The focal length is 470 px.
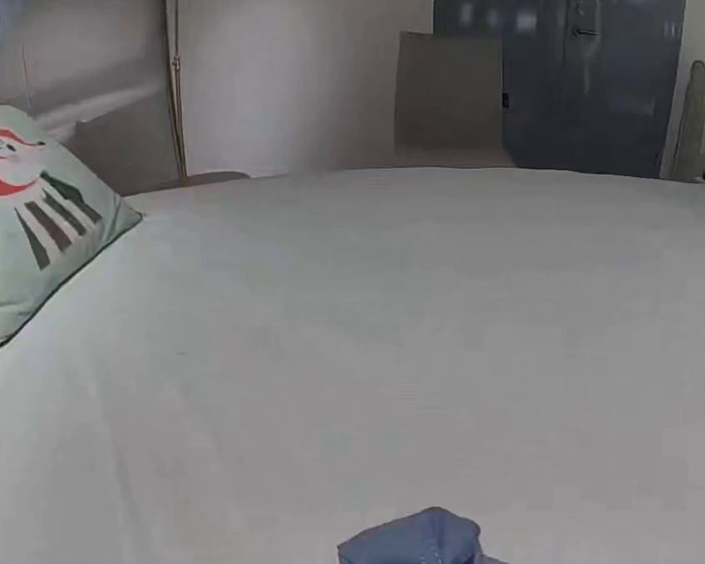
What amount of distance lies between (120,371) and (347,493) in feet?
0.94

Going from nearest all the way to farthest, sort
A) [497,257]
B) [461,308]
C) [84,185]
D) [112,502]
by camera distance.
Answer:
[112,502]
[461,308]
[497,257]
[84,185]

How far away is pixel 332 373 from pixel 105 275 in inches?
18.03

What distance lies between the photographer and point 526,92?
7.867ft

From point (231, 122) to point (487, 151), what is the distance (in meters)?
1.43

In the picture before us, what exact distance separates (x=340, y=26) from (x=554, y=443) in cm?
242.1

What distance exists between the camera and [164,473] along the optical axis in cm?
32.0

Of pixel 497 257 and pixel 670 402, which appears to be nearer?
pixel 670 402

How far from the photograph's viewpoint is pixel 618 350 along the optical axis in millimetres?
402

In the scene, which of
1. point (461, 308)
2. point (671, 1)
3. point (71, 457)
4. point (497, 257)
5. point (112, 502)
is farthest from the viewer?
point (671, 1)

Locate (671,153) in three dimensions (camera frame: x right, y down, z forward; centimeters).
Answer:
(193.0, -91.5, 247.6)

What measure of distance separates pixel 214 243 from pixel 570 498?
24.28 inches

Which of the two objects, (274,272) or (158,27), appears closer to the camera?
(274,272)

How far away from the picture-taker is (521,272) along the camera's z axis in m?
0.56

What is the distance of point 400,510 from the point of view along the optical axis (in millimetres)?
273

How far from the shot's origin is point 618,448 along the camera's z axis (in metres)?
0.29

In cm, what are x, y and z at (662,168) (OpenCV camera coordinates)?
(190.1, -82.0, 254.1)

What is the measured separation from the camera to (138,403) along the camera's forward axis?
15.67 inches

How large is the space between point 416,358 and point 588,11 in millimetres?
2641

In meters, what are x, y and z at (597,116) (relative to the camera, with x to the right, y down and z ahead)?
(1.357, -1.030, 2.432)

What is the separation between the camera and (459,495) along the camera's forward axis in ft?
0.91

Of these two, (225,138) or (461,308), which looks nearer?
(461,308)

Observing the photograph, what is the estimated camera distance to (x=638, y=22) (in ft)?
7.04
